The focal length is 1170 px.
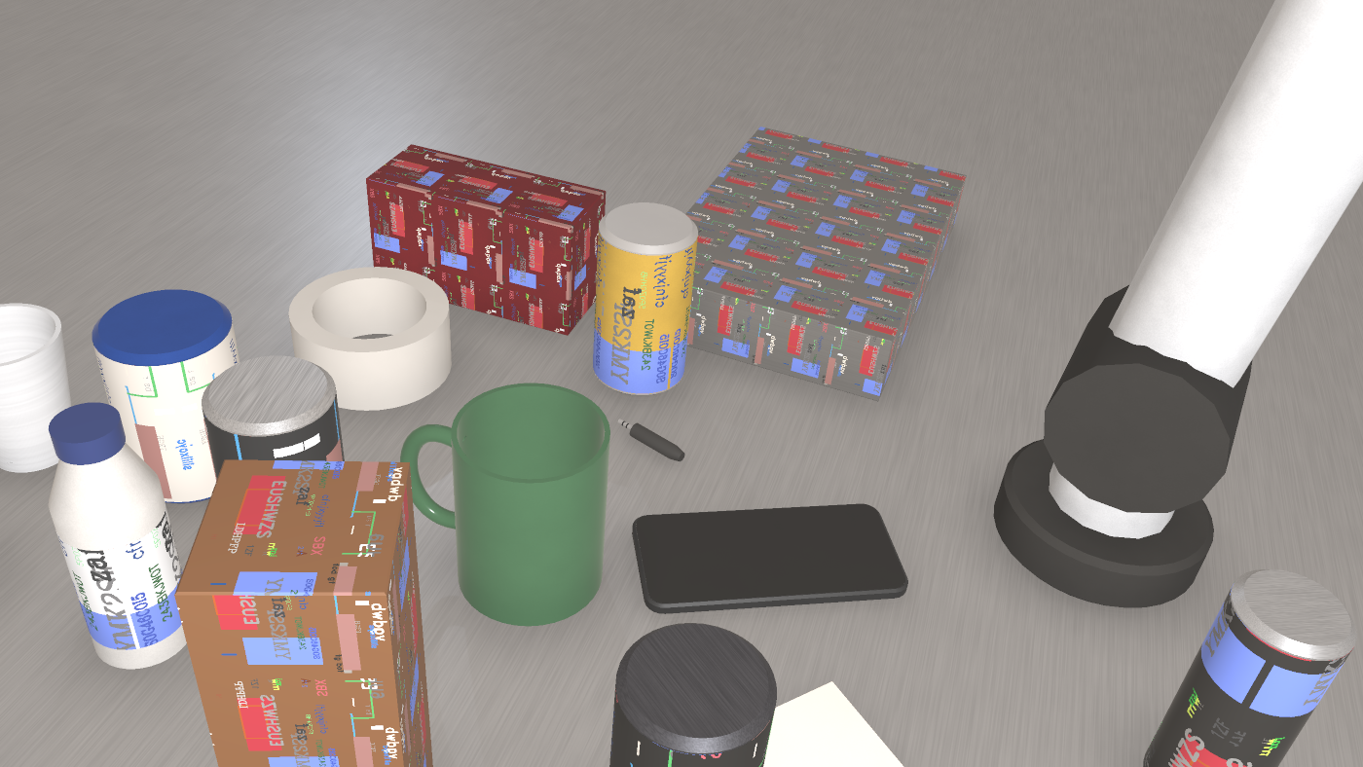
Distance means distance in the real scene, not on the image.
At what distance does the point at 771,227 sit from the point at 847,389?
0.524 ft

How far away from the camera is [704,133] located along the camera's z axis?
118.1 cm

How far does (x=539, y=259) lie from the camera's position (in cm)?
84.4

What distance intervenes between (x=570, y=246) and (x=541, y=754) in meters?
0.375

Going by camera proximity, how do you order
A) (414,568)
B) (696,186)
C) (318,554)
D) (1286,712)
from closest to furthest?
(318,554) < (414,568) < (1286,712) < (696,186)

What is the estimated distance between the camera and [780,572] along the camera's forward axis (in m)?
0.684

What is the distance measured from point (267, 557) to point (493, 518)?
0.201m

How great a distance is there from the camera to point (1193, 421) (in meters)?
0.614

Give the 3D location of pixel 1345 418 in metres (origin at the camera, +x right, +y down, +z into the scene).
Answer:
(0.495, 0.026, 0.871)

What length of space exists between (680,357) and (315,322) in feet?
0.810

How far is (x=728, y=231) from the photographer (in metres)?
0.915

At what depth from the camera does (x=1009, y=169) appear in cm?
117.0

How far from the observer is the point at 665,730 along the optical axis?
0.453m

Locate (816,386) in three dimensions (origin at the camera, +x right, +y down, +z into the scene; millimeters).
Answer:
(98, 2, 849)

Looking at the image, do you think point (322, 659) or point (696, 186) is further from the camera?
point (696, 186)

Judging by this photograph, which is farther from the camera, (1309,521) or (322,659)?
(1309,521)

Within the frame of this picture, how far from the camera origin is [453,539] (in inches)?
27.40
